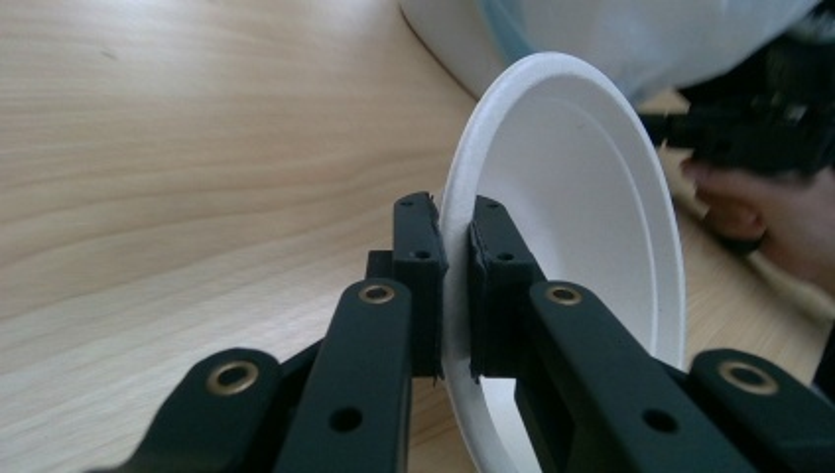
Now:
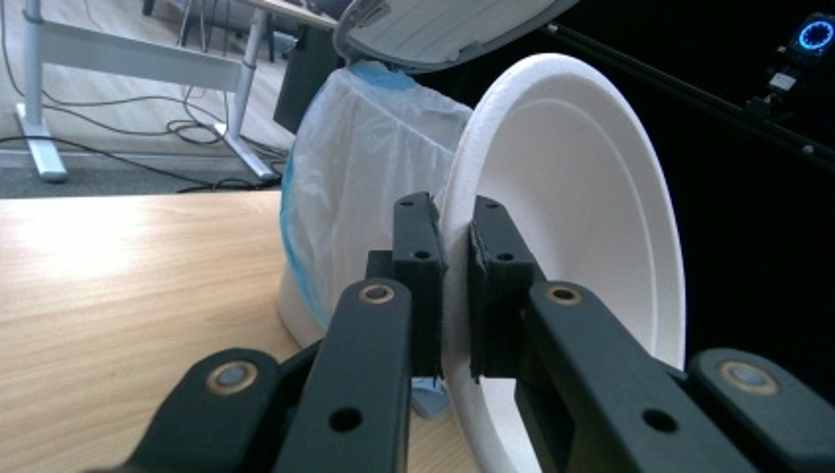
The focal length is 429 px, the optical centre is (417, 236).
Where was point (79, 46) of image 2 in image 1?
out of view
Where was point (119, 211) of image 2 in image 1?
out of view
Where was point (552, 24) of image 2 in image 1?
out of view
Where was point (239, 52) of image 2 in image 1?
out of view
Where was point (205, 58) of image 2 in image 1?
out of view
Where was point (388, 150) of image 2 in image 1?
out of view
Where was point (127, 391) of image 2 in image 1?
[226, 20]
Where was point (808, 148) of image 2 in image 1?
out of view
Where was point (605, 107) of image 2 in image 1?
moved
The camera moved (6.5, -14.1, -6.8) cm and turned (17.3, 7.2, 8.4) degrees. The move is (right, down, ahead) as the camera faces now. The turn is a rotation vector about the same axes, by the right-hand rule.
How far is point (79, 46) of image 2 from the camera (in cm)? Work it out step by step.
In image 1: out of view, so can't triangulate
Estimated depth ≈ 152.1 cm
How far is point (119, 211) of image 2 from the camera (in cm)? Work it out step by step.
In image 1: out of view, so can't triangulate
Estimated depth ≈ 46.0 cm
